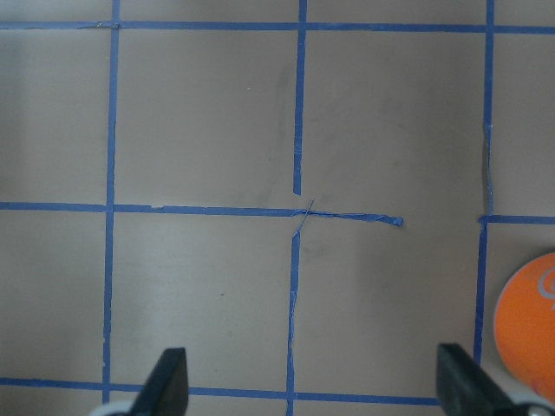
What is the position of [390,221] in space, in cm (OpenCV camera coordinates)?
(14.4, 1.6, 51.8)

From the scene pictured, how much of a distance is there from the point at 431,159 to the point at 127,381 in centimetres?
49.4

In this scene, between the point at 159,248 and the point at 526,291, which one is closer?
the point at 526,291

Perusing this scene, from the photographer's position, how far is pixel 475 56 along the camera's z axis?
0.508 meters

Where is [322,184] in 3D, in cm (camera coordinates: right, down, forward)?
(5.6, -3.3, 52.0)

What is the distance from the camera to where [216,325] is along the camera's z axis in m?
0.529

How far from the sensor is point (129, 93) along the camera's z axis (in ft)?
1.724

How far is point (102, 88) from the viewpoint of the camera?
1.728ft

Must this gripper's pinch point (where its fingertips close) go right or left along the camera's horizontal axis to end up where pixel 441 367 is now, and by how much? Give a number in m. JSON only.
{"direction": "right", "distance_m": 0.045}

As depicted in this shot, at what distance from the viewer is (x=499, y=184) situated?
20.14 inches

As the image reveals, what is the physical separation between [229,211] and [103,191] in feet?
0.552

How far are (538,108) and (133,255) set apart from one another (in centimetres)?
55.4

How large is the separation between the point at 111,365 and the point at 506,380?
0.518 metres

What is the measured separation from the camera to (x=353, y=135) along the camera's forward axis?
0.517 meters

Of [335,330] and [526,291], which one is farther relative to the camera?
[335,330]

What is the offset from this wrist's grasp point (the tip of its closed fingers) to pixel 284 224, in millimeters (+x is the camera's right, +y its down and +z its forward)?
(-4, -38, 362)

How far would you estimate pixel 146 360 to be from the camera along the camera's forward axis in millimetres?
534

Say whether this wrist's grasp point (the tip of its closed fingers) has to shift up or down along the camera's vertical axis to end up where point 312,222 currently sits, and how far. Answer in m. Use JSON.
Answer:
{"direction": "up", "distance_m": 0.041}

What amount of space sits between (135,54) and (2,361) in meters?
0.451

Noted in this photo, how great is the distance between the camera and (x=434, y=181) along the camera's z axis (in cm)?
51.5

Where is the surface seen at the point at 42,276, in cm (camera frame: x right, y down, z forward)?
(-31.5, 8.9, 53.6)

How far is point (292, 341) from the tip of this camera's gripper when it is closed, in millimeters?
384

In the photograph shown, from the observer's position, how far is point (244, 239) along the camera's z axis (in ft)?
1.723

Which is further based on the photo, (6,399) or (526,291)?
(6,399)

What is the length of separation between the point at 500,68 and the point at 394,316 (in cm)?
34.5
